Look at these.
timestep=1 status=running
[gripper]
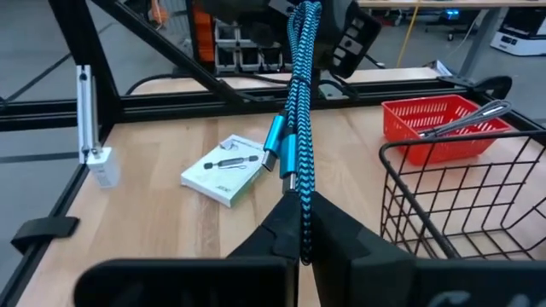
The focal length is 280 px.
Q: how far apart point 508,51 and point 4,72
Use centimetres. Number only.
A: 553.1
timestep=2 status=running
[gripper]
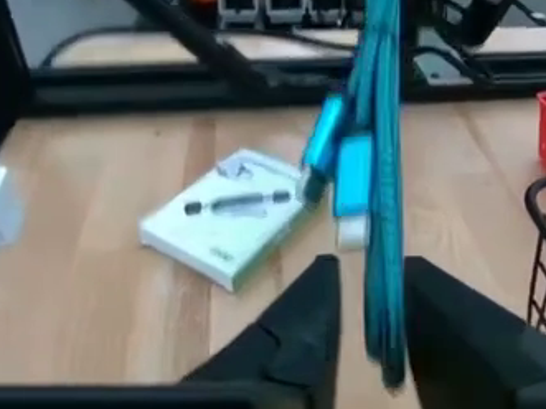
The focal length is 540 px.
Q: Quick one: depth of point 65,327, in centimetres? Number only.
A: 33.3
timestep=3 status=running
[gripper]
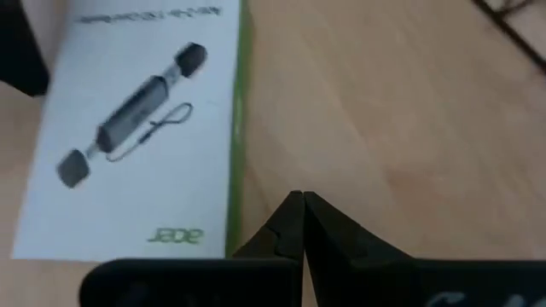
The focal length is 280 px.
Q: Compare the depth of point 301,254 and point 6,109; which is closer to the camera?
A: point 301,254
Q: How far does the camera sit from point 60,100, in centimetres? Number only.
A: 12.2
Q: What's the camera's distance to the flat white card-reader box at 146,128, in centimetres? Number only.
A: 11.3
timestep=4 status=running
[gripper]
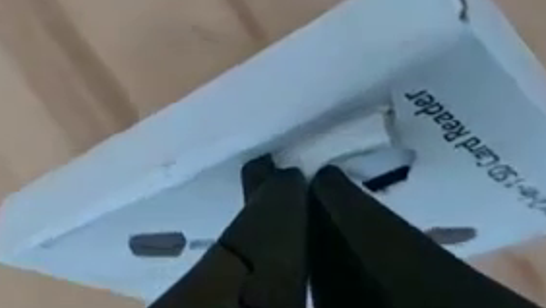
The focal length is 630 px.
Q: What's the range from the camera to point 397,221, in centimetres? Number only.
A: 8.3
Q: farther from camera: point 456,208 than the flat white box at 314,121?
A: Yes
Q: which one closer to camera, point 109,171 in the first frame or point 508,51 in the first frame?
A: point 109,171 in the first frame
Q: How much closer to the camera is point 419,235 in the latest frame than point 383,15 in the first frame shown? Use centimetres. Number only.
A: 441.0
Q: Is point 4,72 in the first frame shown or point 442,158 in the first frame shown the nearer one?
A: point 442,158 in the first frame shown
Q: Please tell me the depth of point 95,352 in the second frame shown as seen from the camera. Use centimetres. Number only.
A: 31.9
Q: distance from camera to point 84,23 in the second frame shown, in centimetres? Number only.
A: 290.8
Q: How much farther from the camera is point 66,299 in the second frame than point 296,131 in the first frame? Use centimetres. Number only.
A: 23.3
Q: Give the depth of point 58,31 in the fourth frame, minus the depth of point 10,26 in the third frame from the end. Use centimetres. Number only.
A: -28.0
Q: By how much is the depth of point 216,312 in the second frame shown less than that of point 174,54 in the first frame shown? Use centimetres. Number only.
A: 9.9
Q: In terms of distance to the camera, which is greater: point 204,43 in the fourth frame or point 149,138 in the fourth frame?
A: point 204,43 in the fourth frame
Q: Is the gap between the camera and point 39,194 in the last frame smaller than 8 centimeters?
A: No
